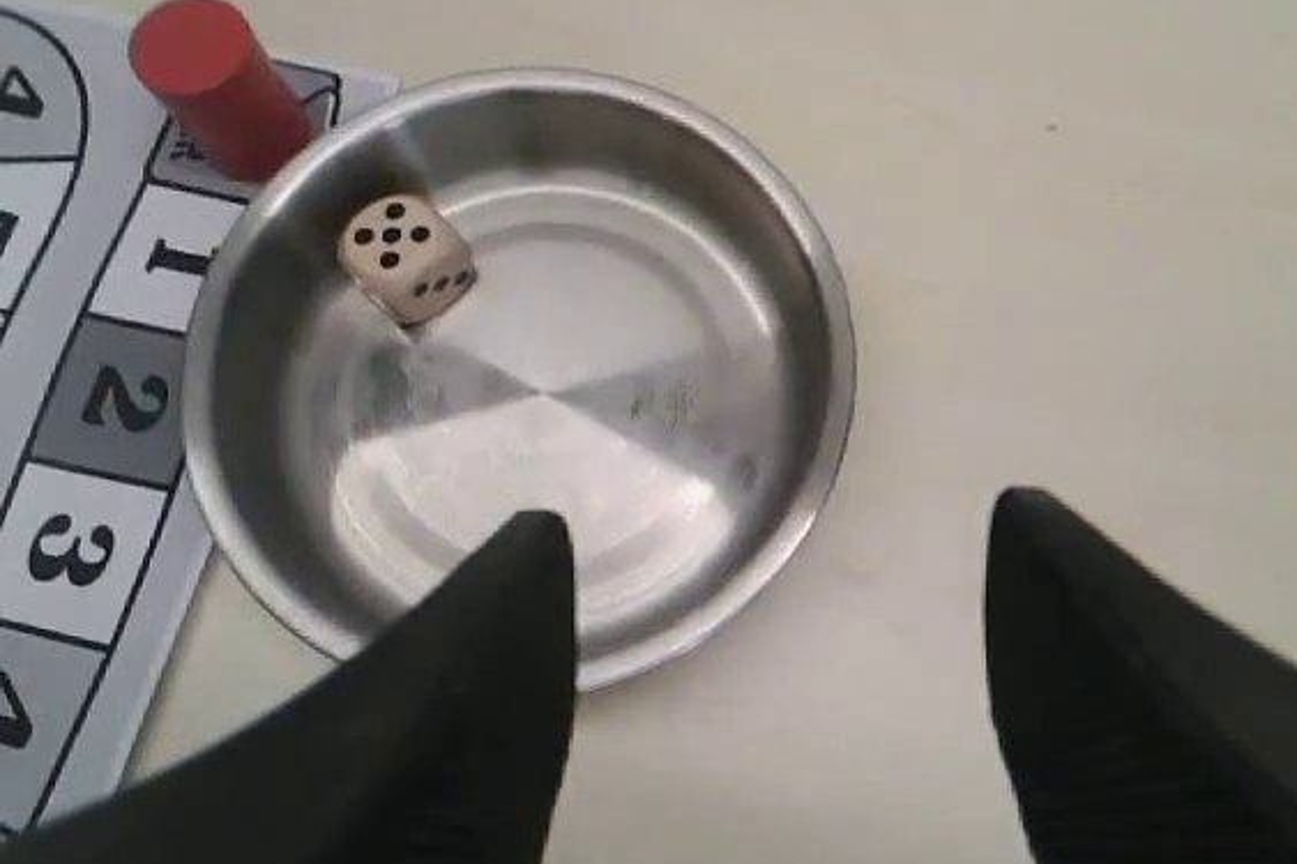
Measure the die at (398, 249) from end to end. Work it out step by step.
Real size ≈ 3.9 cm
Edges: (360, 211), (453, 304)
Apparent size = √((453 − 360)² + (304 − 211)²) = 132 px
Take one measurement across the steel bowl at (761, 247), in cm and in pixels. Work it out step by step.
Real size ≈ 17.8 cm
Edges: (191, 329), (851, 418)
Apparent size = √((851 − 191)² + (418 − 329)²) = 666 px
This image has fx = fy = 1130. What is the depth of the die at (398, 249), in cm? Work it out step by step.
Depth = focal length × real size / apparent size = 1130 × 3.9 / 132 = 33.4 cm
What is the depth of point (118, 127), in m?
0.373
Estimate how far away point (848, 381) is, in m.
0.310
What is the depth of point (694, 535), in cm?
33.1
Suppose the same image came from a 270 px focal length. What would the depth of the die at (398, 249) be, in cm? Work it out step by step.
Depth = focal length × real size / apparent size = 270 × 3.9 / 132 = 8.0 cm
